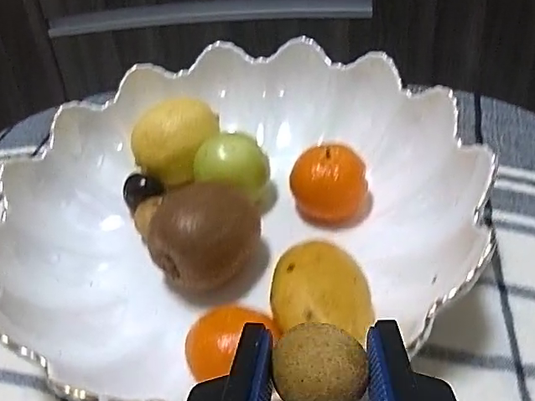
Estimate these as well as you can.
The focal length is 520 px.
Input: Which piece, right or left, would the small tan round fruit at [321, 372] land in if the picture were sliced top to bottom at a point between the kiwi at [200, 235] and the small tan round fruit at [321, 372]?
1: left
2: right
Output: 2
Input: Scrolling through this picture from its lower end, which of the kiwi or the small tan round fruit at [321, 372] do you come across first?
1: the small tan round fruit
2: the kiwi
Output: 1
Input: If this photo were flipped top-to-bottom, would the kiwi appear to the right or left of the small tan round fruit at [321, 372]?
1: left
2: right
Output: 1
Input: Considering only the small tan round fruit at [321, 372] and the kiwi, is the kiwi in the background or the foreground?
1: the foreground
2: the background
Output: 2
